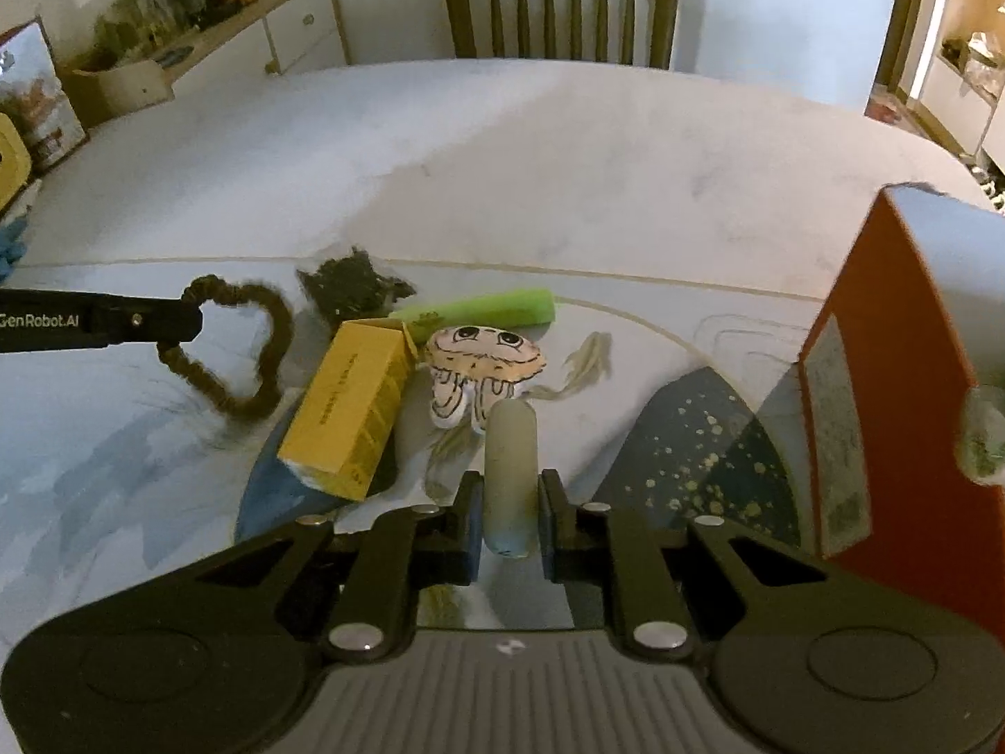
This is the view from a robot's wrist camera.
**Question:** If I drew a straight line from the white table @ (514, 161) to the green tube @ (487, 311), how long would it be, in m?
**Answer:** Around 0.150 m.

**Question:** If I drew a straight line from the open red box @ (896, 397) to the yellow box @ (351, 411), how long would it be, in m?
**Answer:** Around 0.197 m.

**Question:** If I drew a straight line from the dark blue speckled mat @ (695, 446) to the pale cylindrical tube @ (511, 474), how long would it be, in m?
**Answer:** Around 0.118 m.

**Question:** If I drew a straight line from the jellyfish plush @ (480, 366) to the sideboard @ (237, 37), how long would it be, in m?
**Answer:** Around 0.812 m.

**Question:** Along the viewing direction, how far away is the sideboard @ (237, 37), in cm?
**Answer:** Estimated at 63.9 cm.

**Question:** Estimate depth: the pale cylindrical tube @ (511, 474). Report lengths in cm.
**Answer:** It's roughly 12.0 cm from the lens.

